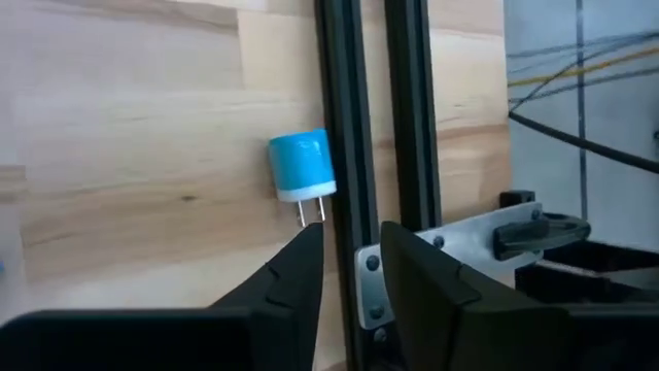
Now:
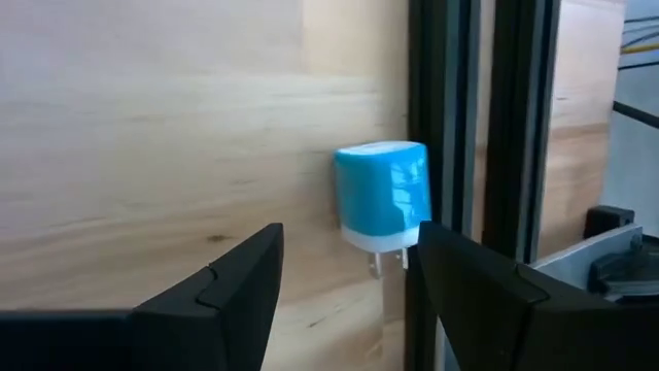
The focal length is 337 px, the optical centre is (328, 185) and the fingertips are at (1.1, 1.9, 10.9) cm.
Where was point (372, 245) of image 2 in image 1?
[292, 197]
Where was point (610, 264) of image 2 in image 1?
[511, 230]
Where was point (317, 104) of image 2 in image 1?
[254, 109]
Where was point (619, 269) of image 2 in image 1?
[519, 234]
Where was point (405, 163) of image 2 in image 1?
[310, 142]
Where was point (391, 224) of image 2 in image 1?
[303, 181]
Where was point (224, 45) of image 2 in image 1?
[188, 72]
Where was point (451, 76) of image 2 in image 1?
[347, 88]
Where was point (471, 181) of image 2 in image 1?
[372, 161]
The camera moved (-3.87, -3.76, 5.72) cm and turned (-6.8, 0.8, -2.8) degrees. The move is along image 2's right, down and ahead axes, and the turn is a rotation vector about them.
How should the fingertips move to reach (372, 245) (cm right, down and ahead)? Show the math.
Same point in image 1: (292, 197)
Lens distortion: small
Without the rotation = (292, 197) rotated by (6.8, -0.8, 2.8) degrees = (288, 155)
Shift in y = 155 − 245 = -90 px
Pixels from centre = 155 − 185 = -30 px
Depth = (focal length × move down − pixels from centre × move ahead) / shift = (337 × (-3.76) − (-30) × 5.72) / (-90) = (-1267.12 − (-171.6)) / (-90) = -1095.52 / (-90) = 12.2 cm
Right of the camera = (x − centre x) × depth / focal length = (372 − 328) × 12.2 / 337 = 1.6 cm
Down from the camera = (y − centre y) × depth / focal length = (245 − 185) × 12.2 / 337 = 2.2 cm
From the fingertips = (right, down, depth) − fingertips = (1.6, 2.2, 12.2) − (1.1, 1.9, 10.9) = (0.5, 0.3, 1.3) cm
Between the fingers? maybe
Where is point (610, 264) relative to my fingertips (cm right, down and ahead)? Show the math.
Same point in image 1: (511, 230)
Lens distortion: small
Without the rotation = (511, 230) rotated by (6.8, -0.8, 2.8) degrees = (502, 198)
Shift in x = 502 − 610 = -108 px
Pixels from centre = 502 − 328 = 174 px
Depth = (focal length × move right − pixels from centre × move ahead) / shift = (337 × (-3.87) − 174 × 5.72) / (-108) = (-1304.19 − 995.28) / (-108) = -2299.47 / (-108) = 21.3 cm
Right of the camera ≈ 18.1 cm
Down from the camera ≈ 5.1 cm
From the fingertips = (right, down, depth) − fingertips = (18.1, 5.1, 21.3) − (1.1, 1.9, 10.9) = (17.0, 3.2, 10.4) cm
Between the fingers? no
